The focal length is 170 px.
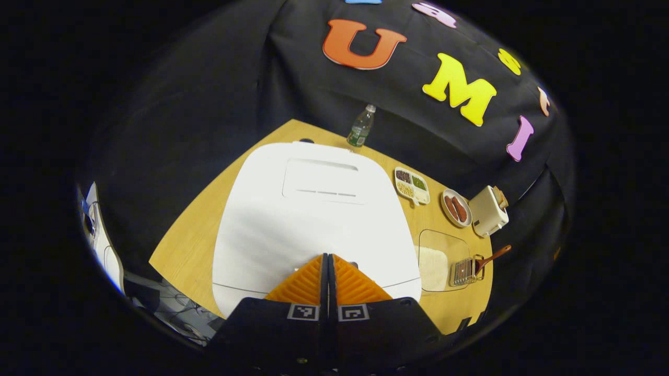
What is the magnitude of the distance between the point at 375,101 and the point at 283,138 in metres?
0.388

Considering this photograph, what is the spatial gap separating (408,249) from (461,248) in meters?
0.381

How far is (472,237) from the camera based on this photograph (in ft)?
1.501

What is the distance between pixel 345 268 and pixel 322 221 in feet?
0.223

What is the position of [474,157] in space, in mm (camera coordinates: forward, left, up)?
(582, -691, 176)

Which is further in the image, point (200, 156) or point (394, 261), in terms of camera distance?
point (200, 156)

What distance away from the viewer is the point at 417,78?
437 mm

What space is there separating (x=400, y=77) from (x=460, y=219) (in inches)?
25.54

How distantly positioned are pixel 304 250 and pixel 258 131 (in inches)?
31.59

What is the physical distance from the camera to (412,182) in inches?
21.06

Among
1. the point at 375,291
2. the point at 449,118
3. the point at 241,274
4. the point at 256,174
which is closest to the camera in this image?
the point at 375,291

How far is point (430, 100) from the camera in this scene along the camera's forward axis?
19.14 inches

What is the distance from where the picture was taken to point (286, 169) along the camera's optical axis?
21.4cm

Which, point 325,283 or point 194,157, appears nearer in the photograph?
point 325,283

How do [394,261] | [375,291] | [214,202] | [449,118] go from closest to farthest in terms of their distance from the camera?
[375,291], [394,261], [214,202], [449,118]

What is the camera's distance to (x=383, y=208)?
20.7cm

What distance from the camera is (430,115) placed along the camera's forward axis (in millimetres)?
535

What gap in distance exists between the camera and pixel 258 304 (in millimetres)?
61

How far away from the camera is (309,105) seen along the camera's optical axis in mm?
613

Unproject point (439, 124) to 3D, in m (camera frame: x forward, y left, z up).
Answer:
(0.550, -0.448, 0.313)

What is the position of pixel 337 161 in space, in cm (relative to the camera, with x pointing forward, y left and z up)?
(24.7, -0.6, 4.9)

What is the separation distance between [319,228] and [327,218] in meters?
0.017

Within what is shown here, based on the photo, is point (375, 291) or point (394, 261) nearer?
point (375, 291)
